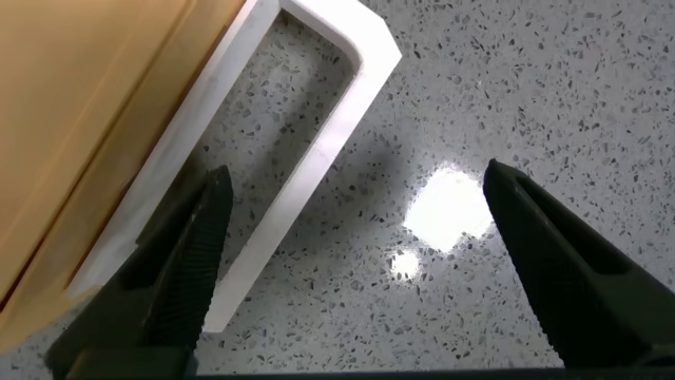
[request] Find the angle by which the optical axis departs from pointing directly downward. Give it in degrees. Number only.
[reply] 7
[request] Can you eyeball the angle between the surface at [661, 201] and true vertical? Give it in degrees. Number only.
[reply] 90
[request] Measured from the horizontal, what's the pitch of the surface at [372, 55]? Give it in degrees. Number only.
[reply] 6
